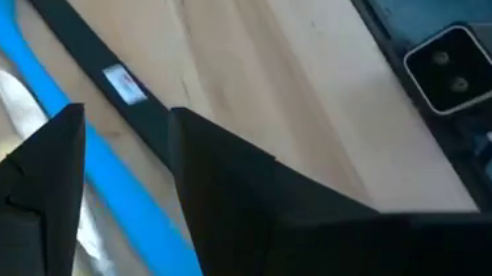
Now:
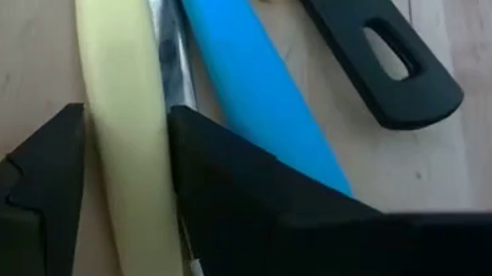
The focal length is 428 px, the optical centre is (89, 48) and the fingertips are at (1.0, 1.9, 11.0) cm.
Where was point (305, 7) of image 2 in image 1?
[139, 135]
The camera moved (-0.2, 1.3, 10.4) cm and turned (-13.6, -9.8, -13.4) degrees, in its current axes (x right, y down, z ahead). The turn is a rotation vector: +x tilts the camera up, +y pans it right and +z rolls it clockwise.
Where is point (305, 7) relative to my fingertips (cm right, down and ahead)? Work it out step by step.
Same point in image 1: (139, 135)
Lens distortion: small
Corrected for the turn = (139, 135) rotated by (13.6, 9.8, 13.4) degrees = (203, 52)
Parallax in x = 203 - 305 = -102 px
Pixels from centre = 203 - 89 = 114 px
Depth = (focal length × move right - pixels from centre × move ahead) / parallax = (428 × (-0.2) - 114 × 10.4) / (-102) = (-85.6 - 1185.6) / (-102) = -1271.2 / (-102) = 12.5 cm
Right of the camera = (x - centre x) × depth / focal length = (305 - 89) × 12.5 / 428 = 6.3 cm
Down from the camera = (y - centre y) × depth / focal length = (7 - 48) × 12.5 / 428 = -1.2 cm
Offset = (right, down, depth) - fingertips = (6.3, -1.2, 12.5) - (1.0, 1.9, 11.0) = (5.3, -3.1, 1.5) cm
Between the fingers? no
